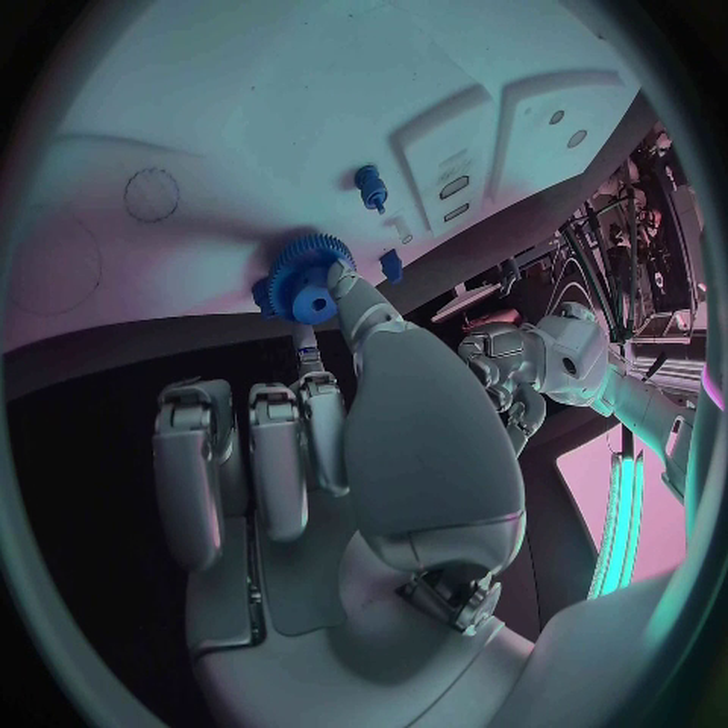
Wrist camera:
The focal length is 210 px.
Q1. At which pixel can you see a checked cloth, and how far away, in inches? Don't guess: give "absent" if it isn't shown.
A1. absent

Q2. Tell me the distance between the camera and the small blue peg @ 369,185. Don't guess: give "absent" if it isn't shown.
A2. 3.5 inches.

